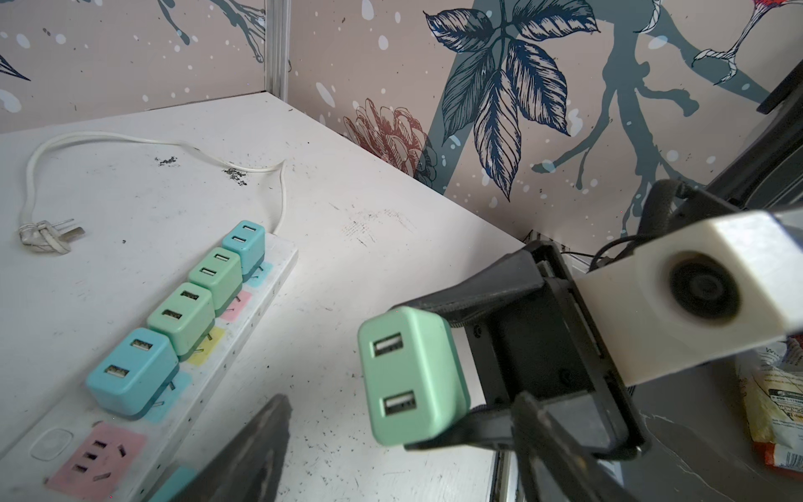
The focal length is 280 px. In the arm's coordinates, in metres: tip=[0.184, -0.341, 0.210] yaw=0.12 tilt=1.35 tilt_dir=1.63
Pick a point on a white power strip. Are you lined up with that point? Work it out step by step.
White power strip: pixel (260, 312)
Where the gripper would land if it went straight down: (397, 407)
Error right in the picture ≈ -0.096 m
Error up in the picture ≈ 0.147 m
Picture right, in the arm's axes = (cos(yaw), sin(yaw)) = (cos(0.12), sin(0.12)) = (0.993, 0.120)
Picture up, in the arm's axes = (-sin(yaw), cos(yaw)) = (-0.120, 0.993)
Move = error right × picture right + error up × picture up = -0.096 × (0.993, 0.120) + 0.147 × (-0.120, 0.993) = (-0.113, 0.134) m
Target = tip + move = (0.184, -0.341) + (-0.113, 0.134) = (0.071, -0.207) m
Distance to move = √((-0.113)² + 0.134²) = 0.175 m
Lined up (within 0.02 m)? 0.175 ≥ 0.02, so no
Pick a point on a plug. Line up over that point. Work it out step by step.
Plug: pixel (413, 374)
Where the gripper would land if it went straight down: (397, 407)
Error right in the picture ≈ 0.003 m
Error up in the picture ≈ 0.008 m
Picture right, in the arm's axes = (cos(yaw), sin(yaw)) = (cos(0.12), sin(0.12)) = (0.993, 0.120)
Picture up, in the arm's axes = (-sin(yaw), cos(yaw)) = (-0.120, 0.993)
Move = error right × picture right + error up × picture up = 0.003 × (0.993, 0.120) + 0.008 × (-0.120, 0.993) = (0.002, 0.008) m
Target = tip + move = (0.184, -0.341) + (0.002, 0.008) = (0.186, -0.333) m
Distance to move = √(0.002² + 0.008²) = 0.008 m
Lined up already (within 0.02 m)? 0.008 < 0.02, so yes
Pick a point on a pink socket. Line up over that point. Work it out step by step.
Pink socket: pixel (98, 456)
Where the gripper would land if it went straight down: (397, 407)
Error right in the picture ≈ -0.152 m
Error up in the picture ≈ 0.020 m (measured in the arm's xy plane; from this camera angle, the point appears below the landing spot)
Picture right, in the arm's axes = (cos(yaw), sin(yaw)) = (cos(0.12), sin(0.12)) = (0.993, 0.120)
Picture up, in the arm's axes = (-sin(yaw), cos(yaw)) = (-0.120, 0.993)
Move = error right × picture right + error up × picture up = -0.152 × (0.993, 0.120) + 0.020 × (-0.120, 0.993) = (-0.153, 0.002) m
Target = tip + move = (0.184, -0.341) + (-0.153, 0.002) = (0.031, -0.339) m
Distance to move = √((-0.153)² + 0.002²) = 0.153 m
Lined up already (within 0.02 m)? 0.153 ≥ 0.02, so no
